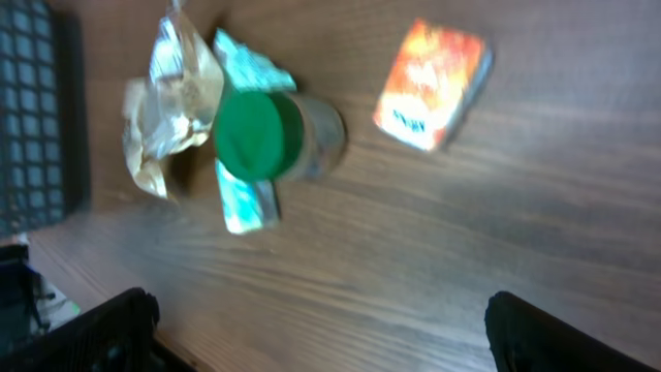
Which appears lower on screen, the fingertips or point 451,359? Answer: point 451,359
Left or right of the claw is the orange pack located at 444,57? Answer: right
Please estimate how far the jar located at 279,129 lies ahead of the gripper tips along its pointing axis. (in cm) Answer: 14.0 cm
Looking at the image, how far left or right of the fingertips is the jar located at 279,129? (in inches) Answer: left 1.3 in
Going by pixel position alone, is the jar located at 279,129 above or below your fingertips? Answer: above
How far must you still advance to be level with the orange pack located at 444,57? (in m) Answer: 0.153 m
